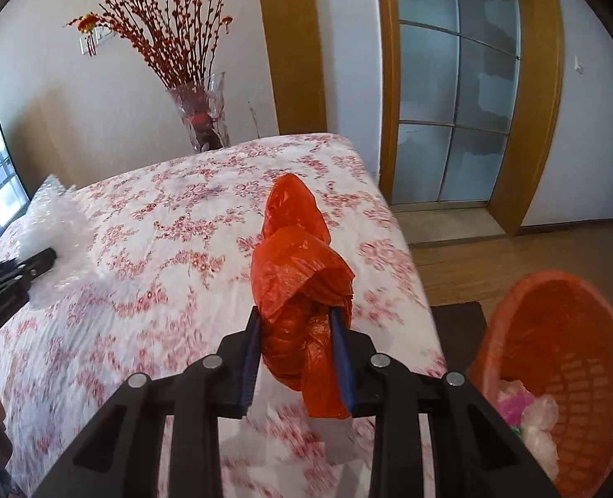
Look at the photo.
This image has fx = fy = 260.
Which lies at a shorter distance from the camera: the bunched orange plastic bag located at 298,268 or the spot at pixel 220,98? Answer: the bunched orange plastic bag located at 298,268
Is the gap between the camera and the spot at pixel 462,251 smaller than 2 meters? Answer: yes
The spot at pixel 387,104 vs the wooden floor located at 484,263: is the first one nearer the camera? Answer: yes
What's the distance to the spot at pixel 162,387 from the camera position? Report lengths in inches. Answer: approximately 2.4 inches
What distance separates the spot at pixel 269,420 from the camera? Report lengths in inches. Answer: approximately 4.9 inches
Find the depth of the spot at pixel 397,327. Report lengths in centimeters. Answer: approximately 16.5 centimeters
